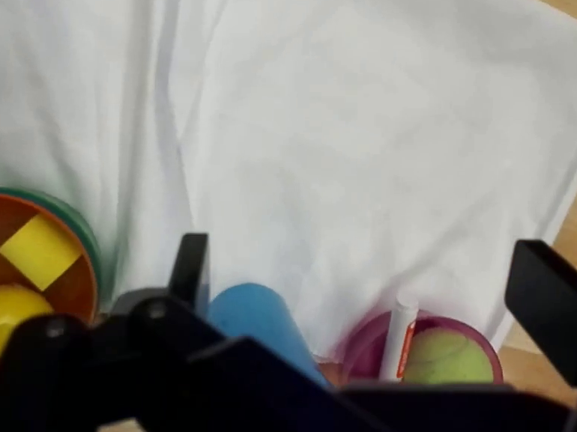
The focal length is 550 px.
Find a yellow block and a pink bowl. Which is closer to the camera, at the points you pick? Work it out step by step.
Yellow block: at (40, 251), depth ≈ 32.1 cm
Pink bowl: at (366, 355), depth ≈ 42.1 cm
Depths: 32.1 < 42.1
Answer: yellow block
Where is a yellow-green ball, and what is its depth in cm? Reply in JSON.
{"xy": [449, 359], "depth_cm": 39.0}
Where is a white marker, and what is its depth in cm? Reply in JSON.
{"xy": [399, 336], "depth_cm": 41.4}
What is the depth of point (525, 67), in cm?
41.2
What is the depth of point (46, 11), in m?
0.353
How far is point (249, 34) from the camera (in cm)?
38.3
